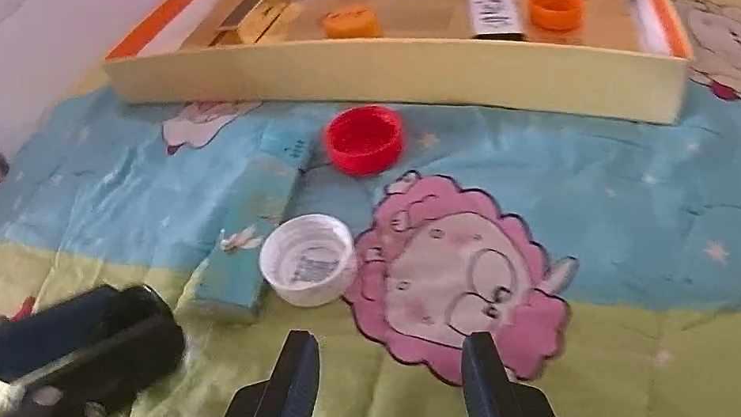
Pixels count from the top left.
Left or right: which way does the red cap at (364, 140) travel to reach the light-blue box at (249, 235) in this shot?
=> left
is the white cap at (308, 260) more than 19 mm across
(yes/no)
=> yes
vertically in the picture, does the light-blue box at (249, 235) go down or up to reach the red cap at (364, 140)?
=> up
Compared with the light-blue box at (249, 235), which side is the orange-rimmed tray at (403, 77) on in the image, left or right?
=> right
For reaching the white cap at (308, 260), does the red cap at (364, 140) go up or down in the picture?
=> down
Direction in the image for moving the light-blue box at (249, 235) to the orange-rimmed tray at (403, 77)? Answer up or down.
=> up
